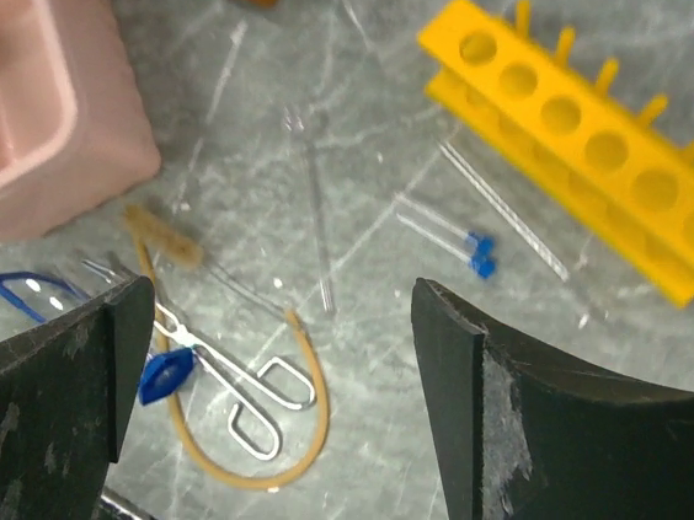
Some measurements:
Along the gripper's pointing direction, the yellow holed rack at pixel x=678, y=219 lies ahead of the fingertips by 100 millimetres.
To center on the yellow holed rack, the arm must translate right.
